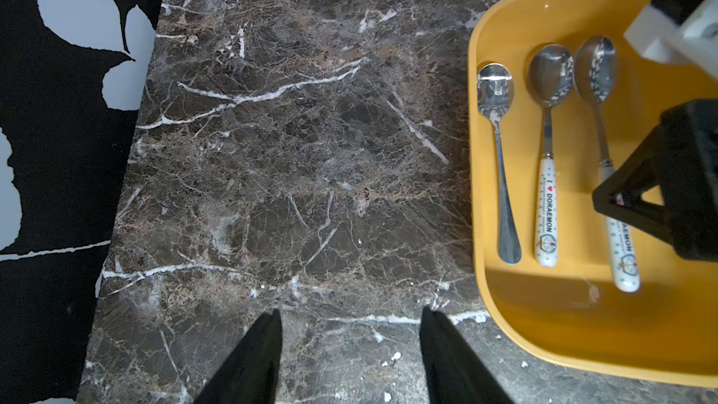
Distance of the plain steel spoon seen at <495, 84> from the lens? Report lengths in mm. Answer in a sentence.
Judging by eye, the plain steel spoon seen at <495, 84> is 255 mm from the camera.
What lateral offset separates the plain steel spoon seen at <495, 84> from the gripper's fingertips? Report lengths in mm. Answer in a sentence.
The left/right displacement of the plain steel spoon seen at <495, 84> relative to the tool tip is 131 mm right.
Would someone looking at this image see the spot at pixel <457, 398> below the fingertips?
Yes.
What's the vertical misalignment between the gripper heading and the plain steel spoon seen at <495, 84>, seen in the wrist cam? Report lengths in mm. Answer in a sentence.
For the arm to point straight at the plain steel spoon seen at <495, 84>, its up/down shift in the gripper's own frame is 28 mm up.
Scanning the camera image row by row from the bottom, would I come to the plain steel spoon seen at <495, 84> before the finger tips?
No.
